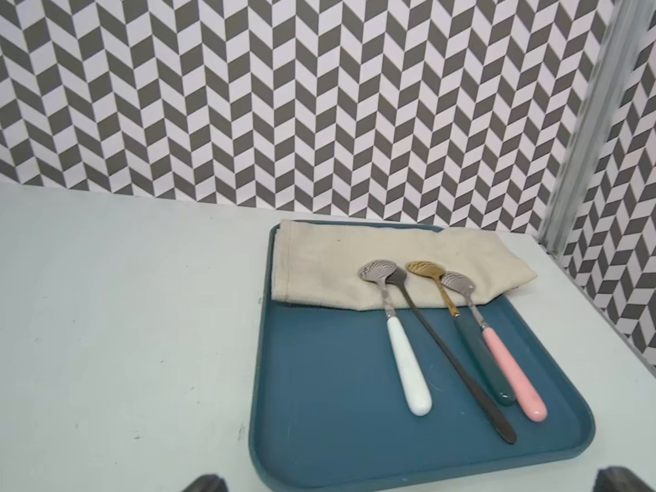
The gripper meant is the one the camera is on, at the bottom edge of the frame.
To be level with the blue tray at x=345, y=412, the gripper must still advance twelve centimetres.
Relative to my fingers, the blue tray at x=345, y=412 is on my left.
